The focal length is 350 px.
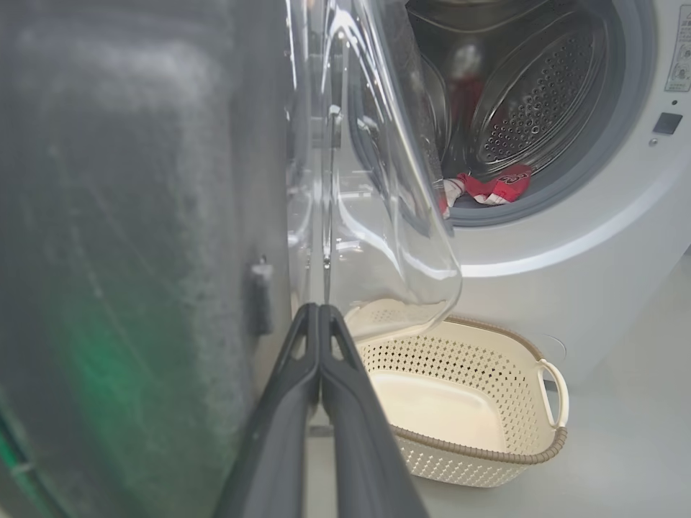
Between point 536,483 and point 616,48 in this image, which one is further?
point 536,483

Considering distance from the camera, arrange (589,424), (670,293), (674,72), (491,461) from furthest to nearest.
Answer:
(670,293), (589,424), (491,461), (674,72)

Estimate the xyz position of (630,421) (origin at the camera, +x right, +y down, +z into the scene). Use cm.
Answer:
(42.2, 24.1, 55.3)

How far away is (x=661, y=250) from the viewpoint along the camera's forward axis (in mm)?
437

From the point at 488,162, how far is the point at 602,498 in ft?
1.477

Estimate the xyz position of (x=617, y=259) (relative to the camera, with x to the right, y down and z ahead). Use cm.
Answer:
(33.1, 0.0, 45.5)

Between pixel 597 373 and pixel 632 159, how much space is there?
15.22 inches

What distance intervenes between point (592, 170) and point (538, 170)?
52mm

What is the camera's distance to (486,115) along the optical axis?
442mm

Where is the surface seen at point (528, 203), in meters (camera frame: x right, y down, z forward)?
(0.220, -0.067, 0.444)

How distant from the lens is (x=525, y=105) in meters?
0.421

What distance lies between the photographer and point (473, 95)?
1.441 ft

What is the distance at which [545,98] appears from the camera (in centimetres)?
41.0

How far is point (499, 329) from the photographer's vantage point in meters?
0.539

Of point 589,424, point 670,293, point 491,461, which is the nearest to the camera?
point 491,461

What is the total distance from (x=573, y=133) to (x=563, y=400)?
1.014ft

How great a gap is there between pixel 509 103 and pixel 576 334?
0.349 metres

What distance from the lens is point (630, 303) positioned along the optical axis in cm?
49.5

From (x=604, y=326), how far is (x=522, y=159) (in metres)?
0.280

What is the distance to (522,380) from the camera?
52.7cm

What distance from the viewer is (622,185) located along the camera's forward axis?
1.335 feet

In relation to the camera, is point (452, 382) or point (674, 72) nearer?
point (674, 72)

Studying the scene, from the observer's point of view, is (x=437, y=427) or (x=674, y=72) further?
(x=437, y=427)
